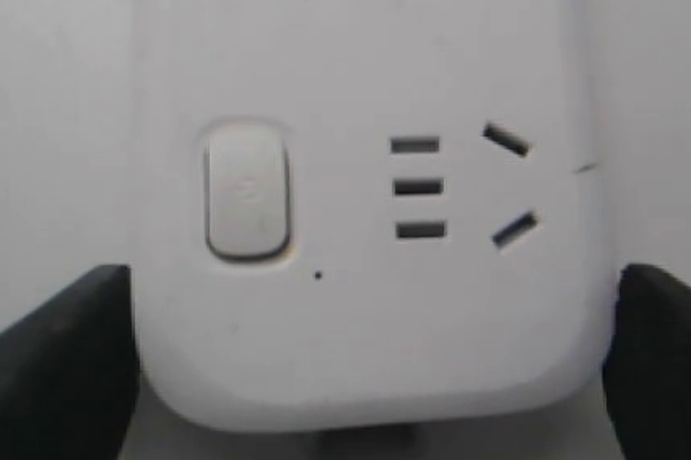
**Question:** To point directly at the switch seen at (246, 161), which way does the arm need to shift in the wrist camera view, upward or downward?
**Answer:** Up

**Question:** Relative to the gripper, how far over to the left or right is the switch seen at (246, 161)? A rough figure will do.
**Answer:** 2 cm to the left

